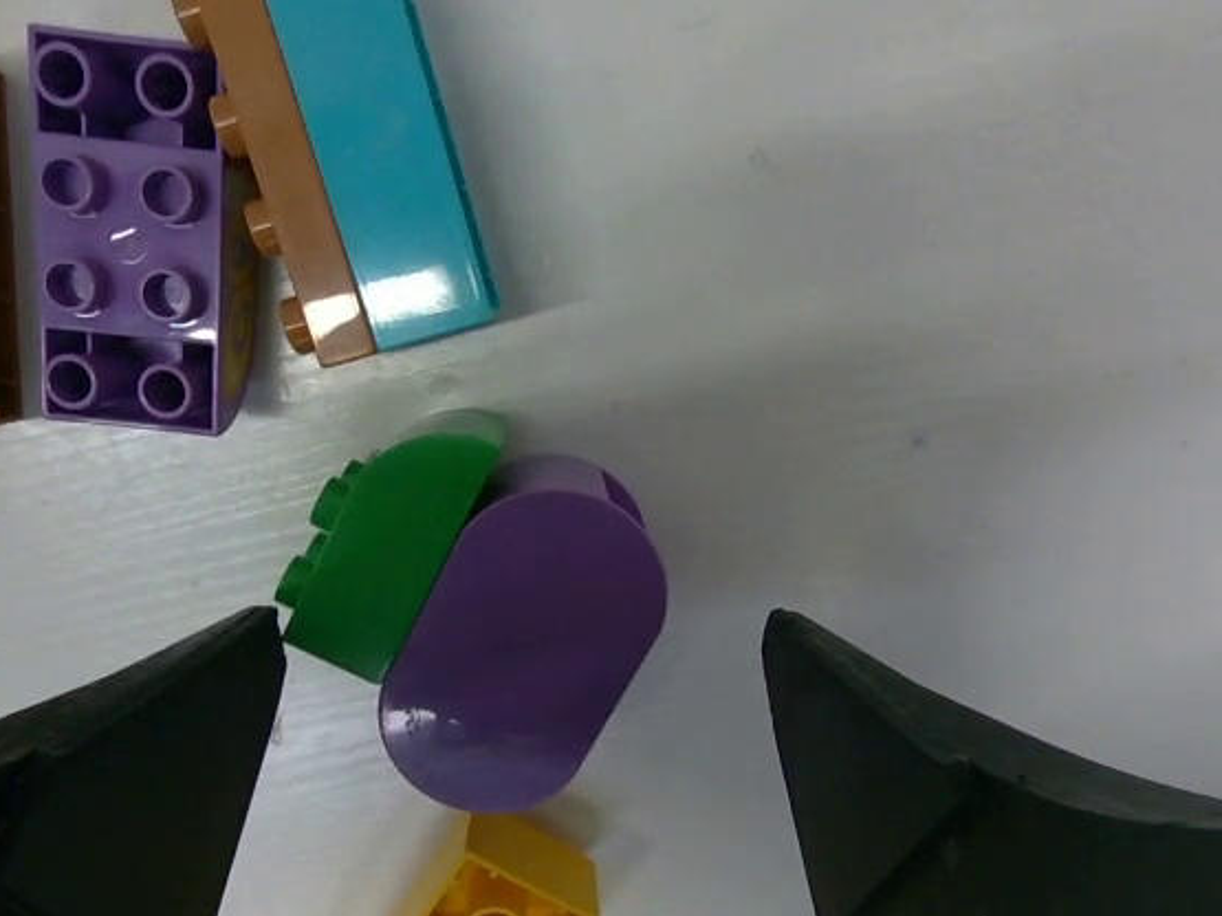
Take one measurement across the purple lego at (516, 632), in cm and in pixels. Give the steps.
Actual span ≈ 3.6 cm
Edges: (436, 587), (621, 693)
Apparent span = √((621 - 436)² + (693 - 587)²) = 213 px
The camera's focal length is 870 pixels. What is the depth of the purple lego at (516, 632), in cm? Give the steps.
Depth = focal length · actual span / apparent span = 870 · 3.6 / 213 = 14.7 cm
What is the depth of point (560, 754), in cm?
14.8
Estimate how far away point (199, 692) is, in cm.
11.6
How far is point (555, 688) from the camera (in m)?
0.15
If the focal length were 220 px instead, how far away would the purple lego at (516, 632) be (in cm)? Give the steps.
Depth = focal length · actual span / apparent span = 220 · 3.6 / 213 = 3.7 cm
